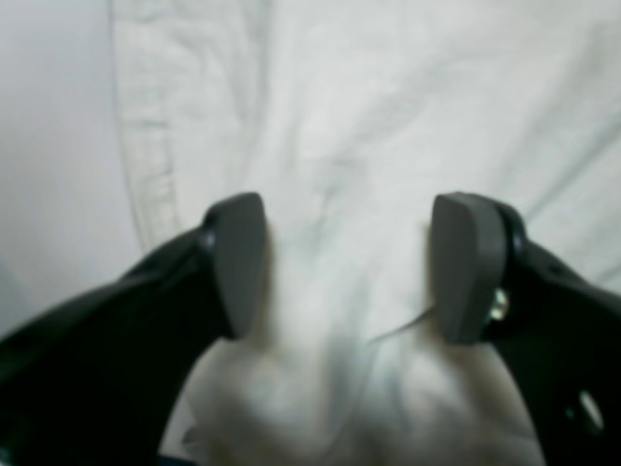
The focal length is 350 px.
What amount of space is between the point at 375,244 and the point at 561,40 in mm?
96

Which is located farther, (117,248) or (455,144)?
(117,248)

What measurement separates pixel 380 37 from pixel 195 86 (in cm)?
7.7

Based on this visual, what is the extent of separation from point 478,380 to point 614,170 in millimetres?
94

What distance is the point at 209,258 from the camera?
8.7 cm

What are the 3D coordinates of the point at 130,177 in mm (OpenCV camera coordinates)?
(-73, -23, 154)

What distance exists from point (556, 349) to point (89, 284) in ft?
0.665

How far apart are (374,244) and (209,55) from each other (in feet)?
0.332

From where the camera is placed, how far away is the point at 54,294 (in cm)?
19.8

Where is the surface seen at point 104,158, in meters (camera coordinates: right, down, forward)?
(-0.093, -0.034, 0.173)

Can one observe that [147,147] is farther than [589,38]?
Yes

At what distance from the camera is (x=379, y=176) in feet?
0.441

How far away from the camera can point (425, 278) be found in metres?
0.133

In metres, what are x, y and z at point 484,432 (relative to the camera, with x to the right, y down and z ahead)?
(0.074, 0.085, 0.140)

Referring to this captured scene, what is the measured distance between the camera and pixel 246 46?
0.141m

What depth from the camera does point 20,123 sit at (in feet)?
0.597

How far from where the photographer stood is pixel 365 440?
0.507 ft

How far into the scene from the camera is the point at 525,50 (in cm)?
11.3

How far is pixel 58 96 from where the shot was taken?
17.3 centimetres

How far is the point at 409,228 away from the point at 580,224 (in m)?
0.062
